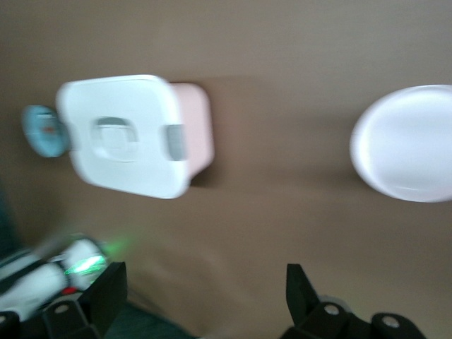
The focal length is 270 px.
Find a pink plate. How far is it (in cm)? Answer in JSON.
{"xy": [406, 145], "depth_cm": 44.2}
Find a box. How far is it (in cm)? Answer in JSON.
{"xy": [126, 133], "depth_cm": 54.3}
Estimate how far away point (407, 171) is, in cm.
45.3
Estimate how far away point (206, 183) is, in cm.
68.5
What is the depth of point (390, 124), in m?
0.443
